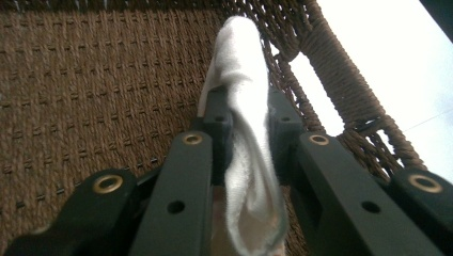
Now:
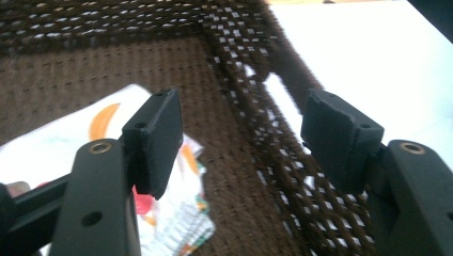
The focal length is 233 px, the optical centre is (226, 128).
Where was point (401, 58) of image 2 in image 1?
[405, 51]
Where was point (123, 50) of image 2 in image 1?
[139, 17]
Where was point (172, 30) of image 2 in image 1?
[190, 0]
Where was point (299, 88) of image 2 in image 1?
[332, 70]
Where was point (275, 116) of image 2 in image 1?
[297, 98]
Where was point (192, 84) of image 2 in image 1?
[210, 59]
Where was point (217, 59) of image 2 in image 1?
hidden
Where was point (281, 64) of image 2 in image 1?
[314, 45]
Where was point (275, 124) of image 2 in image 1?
[297, 105]
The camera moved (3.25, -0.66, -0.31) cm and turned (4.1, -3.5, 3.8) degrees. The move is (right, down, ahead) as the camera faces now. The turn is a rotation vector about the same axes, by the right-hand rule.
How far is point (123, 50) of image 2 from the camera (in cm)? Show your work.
Same point in image 1: (139, 17)
Lens distortion: small
With the camera's turn undone = (139, 17) rotated by (-4.1, 3.5, -3.8) degrees = (151, 44)
Parallax in x = 151 - 123 = 28 px
Pixels from centre = 151 - 226 = -75 px
Depth = (focal length * move right - pixels from centre * move ahead) / parallax = (233 * 3.25 - (-75) * (-0.31)) / 28 = (757.25 - 23.25) / 28 = 734 / 28 = 26.2 cm
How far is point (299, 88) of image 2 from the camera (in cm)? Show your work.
Same point in image 1: (332, 70)
Lens distortion: small
With the camera's turn undone = (332, 70) rotated by (-4.1, 3.5, -3.8) degrees = (344, 79)
Parallax in x = 344 - 299 = 45 px
Pixels from centre = 344 - 226 = 118 px
Depth = (focal length * move right - pixels from centre * move ahead) / parallax = (233 * 3.25 - 118 * (-0.31)) / 45 = (757.25 - (-36.58)) / 45 = 793.83 / 45 = 17.6 cm
